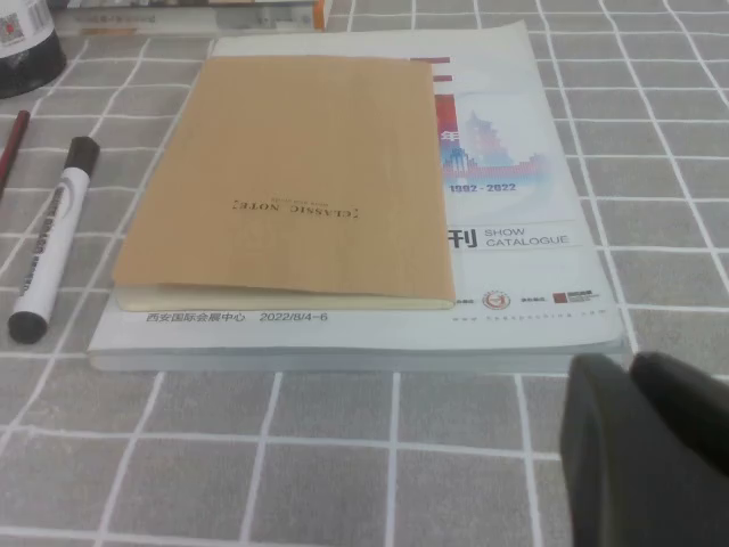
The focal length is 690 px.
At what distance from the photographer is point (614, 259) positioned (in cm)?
31.7

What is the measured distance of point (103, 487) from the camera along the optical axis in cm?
24.6

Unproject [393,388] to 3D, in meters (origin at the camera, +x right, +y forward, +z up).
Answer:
(0.015, 0.270, -0.042)

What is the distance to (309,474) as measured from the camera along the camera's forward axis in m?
0.245

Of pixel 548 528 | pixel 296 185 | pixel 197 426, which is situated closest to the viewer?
pixel 548 528

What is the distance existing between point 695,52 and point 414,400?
0.338m

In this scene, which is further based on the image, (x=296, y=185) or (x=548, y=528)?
(x=296, y=185)

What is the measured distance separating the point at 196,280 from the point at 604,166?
22.5 cm

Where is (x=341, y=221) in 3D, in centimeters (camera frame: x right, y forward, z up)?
(-0.6, 31.2, 2.7)

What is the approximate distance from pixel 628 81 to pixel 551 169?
0.128 m

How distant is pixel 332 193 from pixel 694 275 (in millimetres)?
166

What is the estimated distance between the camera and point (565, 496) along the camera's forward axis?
0.231m

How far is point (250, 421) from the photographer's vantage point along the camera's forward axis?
0.863 ft

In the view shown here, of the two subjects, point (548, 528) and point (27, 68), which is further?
point (27, 68)

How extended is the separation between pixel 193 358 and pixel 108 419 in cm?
3.9

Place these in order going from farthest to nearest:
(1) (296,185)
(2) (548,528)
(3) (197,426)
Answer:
(1) (296,185) → (3) (197,426) → (2) (548,528)

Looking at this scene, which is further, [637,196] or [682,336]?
[637,196]

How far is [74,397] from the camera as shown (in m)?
0.276

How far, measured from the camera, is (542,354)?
0.269 meters

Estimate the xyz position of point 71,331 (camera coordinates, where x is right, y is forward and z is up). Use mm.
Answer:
(-124, 303, -22)

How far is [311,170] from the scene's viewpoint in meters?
0.339

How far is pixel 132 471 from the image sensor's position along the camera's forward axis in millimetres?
250

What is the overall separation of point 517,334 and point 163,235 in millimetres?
157
